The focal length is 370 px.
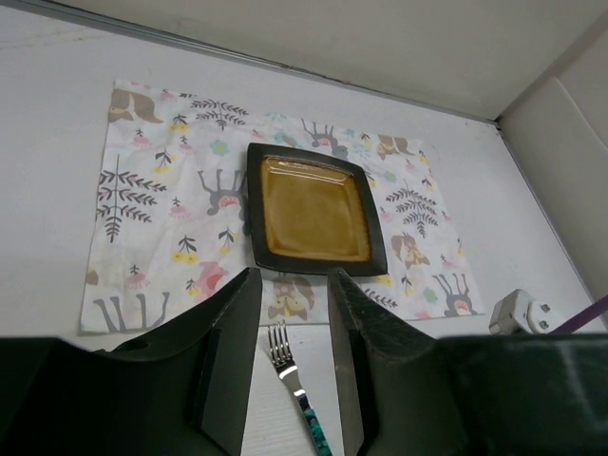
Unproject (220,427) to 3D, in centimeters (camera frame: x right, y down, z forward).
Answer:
(-2.0, 4.5, 8.5)

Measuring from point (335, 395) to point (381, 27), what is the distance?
2.060ft

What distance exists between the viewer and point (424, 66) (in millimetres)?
780

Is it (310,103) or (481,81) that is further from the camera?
(481,81)

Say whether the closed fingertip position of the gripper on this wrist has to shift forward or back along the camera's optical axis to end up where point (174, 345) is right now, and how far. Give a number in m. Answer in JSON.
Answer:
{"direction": "back", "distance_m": 0.077}

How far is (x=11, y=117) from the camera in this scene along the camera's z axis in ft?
1.381

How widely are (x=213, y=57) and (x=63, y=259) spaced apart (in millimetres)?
414

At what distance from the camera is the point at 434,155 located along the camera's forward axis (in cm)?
74.5

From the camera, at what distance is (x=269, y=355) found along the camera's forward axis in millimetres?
409

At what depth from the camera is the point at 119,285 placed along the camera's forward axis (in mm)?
380

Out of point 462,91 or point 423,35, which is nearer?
point 423,35

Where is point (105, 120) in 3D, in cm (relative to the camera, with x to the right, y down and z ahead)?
(-25.6, -14.4, 47.0)

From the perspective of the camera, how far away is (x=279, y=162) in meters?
0.535

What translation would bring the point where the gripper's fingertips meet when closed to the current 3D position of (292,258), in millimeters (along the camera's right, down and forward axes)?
(-12, 15, 312)

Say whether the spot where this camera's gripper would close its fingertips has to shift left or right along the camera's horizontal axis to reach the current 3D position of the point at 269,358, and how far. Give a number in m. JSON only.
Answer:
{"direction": "left", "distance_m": 0.035}

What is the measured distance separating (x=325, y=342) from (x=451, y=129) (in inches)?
23.94

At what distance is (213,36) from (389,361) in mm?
703

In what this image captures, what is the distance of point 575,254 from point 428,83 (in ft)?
1.624

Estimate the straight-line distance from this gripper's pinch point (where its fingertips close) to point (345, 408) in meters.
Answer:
0.065

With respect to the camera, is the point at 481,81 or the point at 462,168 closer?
the point at 462,168

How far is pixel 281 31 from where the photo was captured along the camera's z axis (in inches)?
25.50

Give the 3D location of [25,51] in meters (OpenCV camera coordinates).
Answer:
(-0.359, -0.232, 0.470)

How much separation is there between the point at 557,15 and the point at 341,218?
0.639m

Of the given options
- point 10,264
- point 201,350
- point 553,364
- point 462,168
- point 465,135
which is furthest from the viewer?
point 465,135

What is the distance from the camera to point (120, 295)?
0.375 metres

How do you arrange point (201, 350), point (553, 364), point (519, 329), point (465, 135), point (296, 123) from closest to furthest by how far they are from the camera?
point (553, 364), point (201, 350), point (519, 329), point (296, 123), point (465, 135)

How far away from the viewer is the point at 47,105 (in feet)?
1.463
